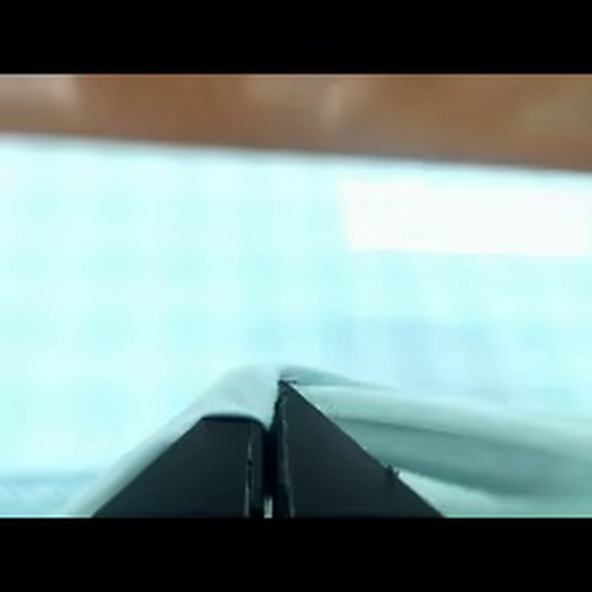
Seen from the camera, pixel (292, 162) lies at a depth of 73.6 cm.
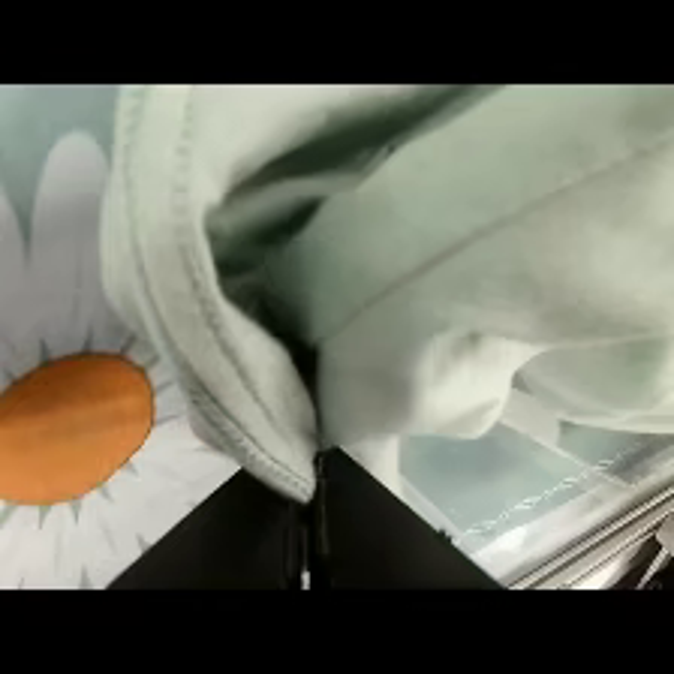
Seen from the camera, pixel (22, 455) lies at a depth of 14.8 cm.
